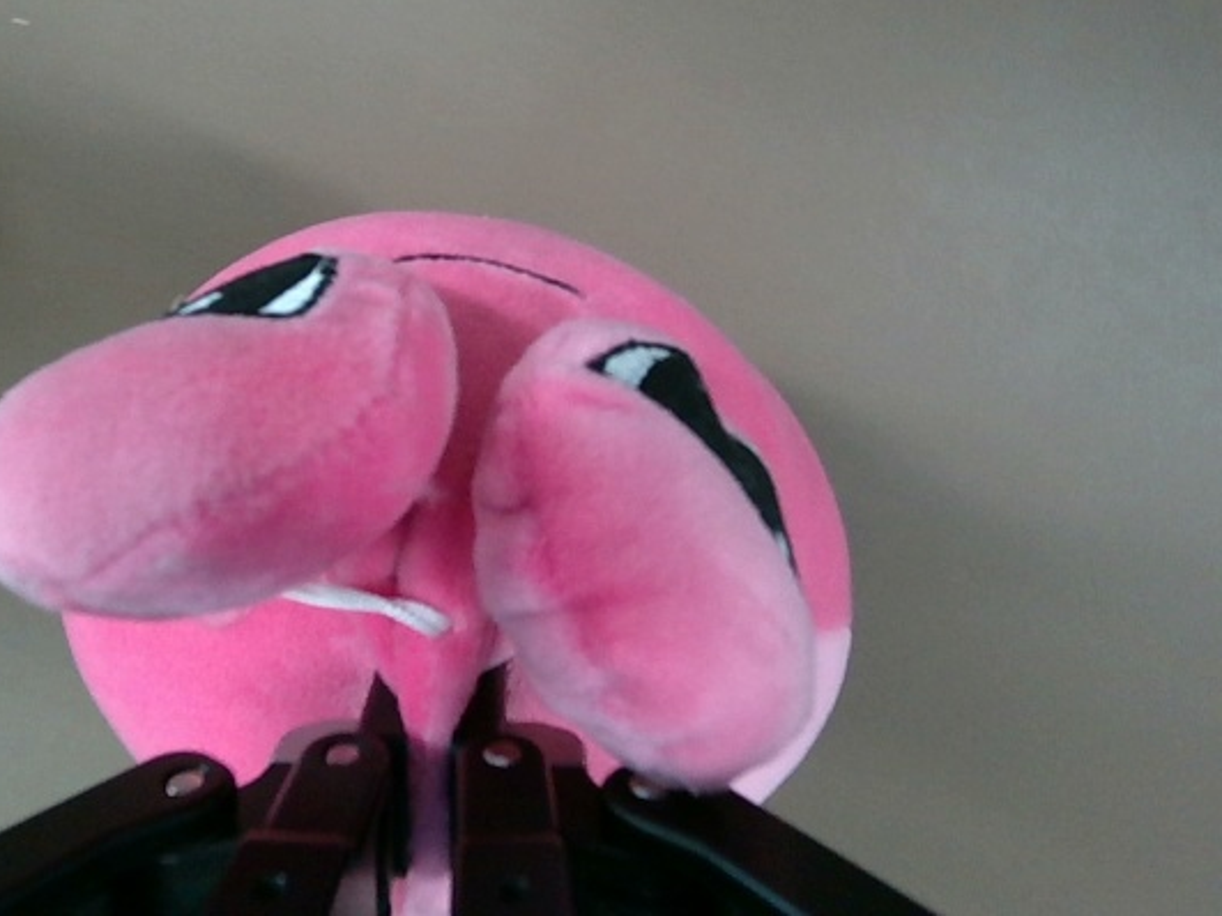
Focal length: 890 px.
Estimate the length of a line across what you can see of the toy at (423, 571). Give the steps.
True span ~ 13.5 cm
Endpoints: (122, 738), (767, 382)
Apparent span = sqrt((767 - 122)**2 + (738 - 382)**2) = 737 px
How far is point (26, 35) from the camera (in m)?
0.38
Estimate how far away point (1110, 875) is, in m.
0.47
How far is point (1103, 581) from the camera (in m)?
0.42
